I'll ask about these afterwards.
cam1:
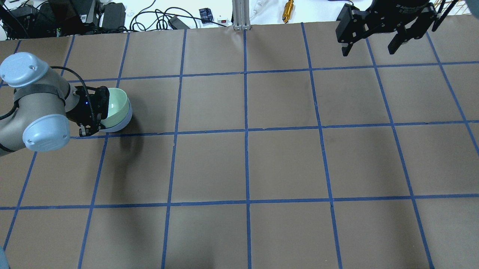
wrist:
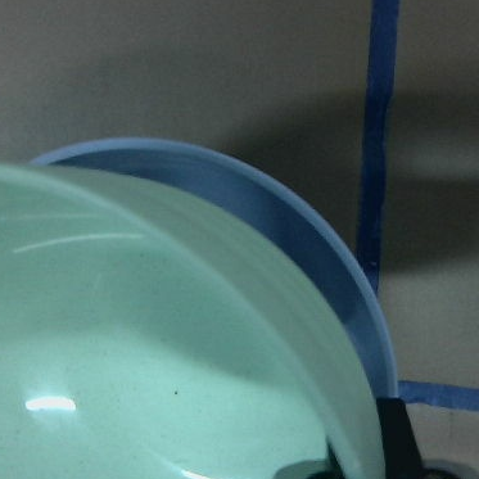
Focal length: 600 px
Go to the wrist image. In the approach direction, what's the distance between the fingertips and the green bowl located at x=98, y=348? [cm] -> 3 cm
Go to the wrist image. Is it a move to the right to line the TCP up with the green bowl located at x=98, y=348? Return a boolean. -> False
